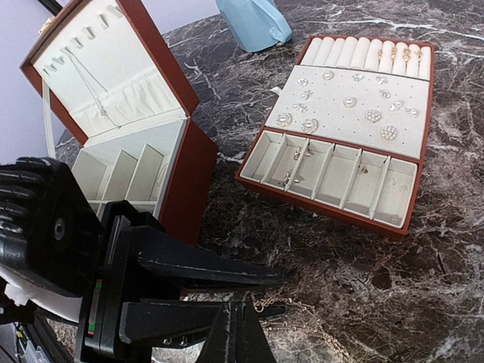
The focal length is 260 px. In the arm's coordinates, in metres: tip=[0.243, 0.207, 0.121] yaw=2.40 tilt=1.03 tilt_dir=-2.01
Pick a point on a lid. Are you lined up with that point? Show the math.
Lid: at (110, 69)
Going straight down, the gripper lands at: (300, 312)
Error right in the picture ≈ -0.152 m
Error up in the picture ≈ 0.237 m
Picture right, in the arm's axes = (cos(yaw), sin(yaw)) = (cos(2.40), sin(2.40)) = (-0.737, 0.675)
Picture up, in the arm's axes = (-sin(yaw), cos(yaw)) = (-0.675, -0.737)
Move = error right · picture right + error up · picture up = -0.152 · (-0.737, 0.675) + 0.237 · (-0.675, -0.737) = (-0.048, -0.277) m
Target = tip + move = (0.243, 0.207) + (-0.048, -0.277) = (0.195, -0.070) m
Length of the move = √((-0.048)² + (-0.277)²) = 0.281 m
Lined up (within 0.02 m)? 0.281 ≥ 0.02, so no
